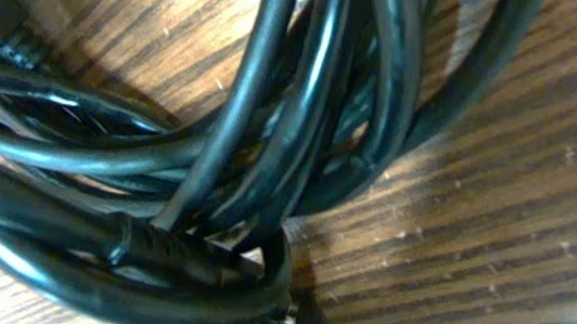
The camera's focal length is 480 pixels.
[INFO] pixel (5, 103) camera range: 97 millimeters
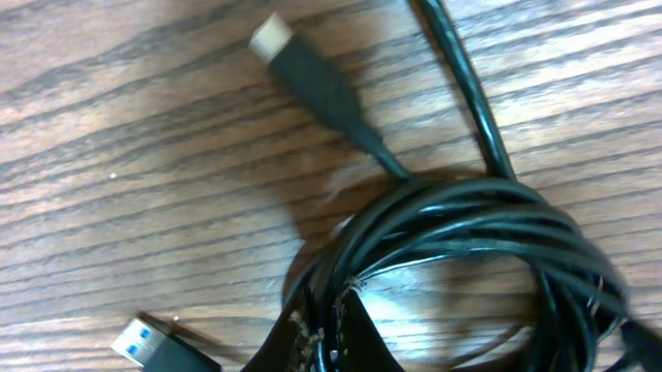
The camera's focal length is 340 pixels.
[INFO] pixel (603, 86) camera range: 88 millimeters
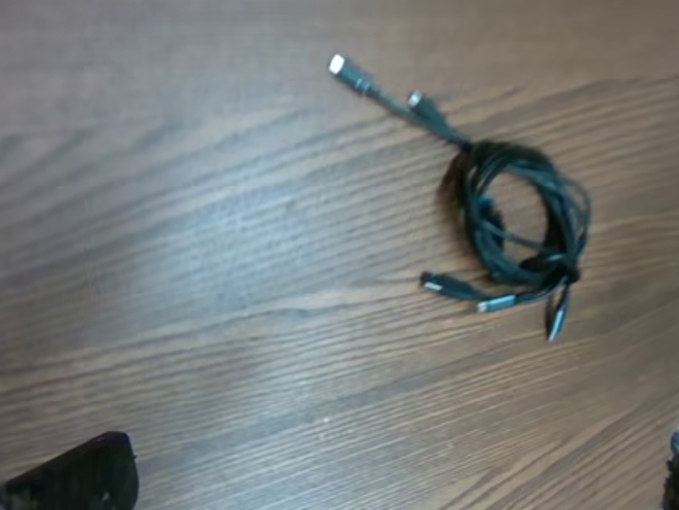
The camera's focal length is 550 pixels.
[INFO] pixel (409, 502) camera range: 377 millimeters
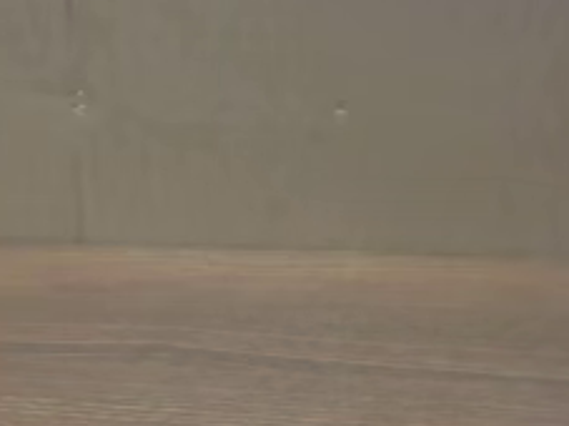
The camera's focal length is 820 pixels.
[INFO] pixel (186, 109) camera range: 604 millimeters
